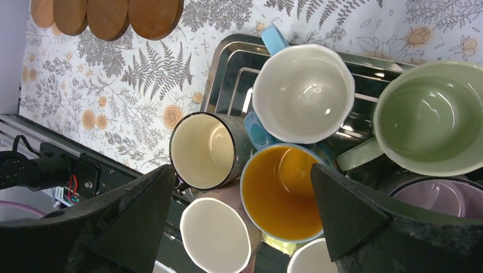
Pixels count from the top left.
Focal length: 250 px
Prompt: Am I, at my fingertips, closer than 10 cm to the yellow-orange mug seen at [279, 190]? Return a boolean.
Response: False

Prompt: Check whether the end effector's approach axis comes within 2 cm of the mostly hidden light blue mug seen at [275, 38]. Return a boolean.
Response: False

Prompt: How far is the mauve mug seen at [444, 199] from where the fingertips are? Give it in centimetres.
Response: approx 23.1 cm

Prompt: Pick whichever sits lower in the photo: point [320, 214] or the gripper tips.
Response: Point [320, 214]

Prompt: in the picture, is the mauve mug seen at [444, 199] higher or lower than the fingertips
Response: Lower

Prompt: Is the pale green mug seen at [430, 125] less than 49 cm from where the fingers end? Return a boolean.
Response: True

